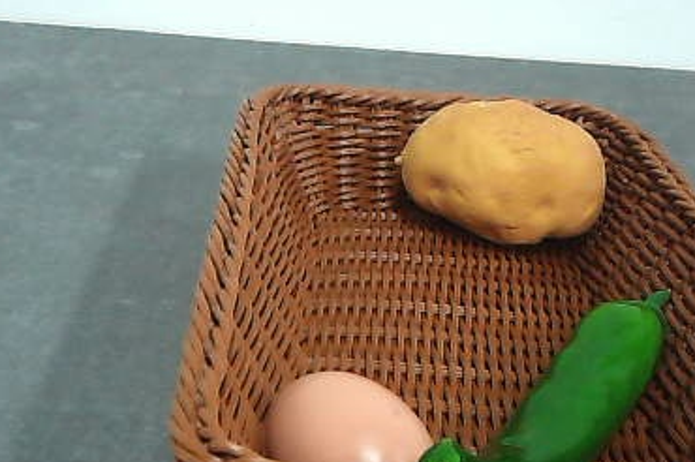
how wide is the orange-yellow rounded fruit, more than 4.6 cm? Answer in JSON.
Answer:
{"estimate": true}
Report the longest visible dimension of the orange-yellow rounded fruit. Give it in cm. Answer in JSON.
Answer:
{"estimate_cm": 9.1}
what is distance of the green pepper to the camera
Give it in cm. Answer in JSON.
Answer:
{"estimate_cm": 26.9}
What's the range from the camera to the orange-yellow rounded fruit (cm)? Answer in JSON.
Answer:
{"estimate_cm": 37.4}
